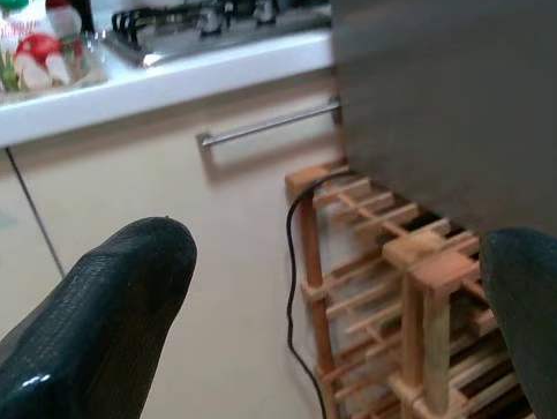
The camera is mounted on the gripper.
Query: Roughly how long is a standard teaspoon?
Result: A standard teaspoon is roughly 14 centimetres long.
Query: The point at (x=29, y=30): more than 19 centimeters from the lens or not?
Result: yes
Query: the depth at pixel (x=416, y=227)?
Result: ~51 centimeters
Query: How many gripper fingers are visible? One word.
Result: Two
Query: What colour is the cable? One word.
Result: Black
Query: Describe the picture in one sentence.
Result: Two dark gripper fingers frame a kitchen scene with a pale cabinet under a white counter and hob, and a slatted wooden rack with a black cable beside a grey panel.
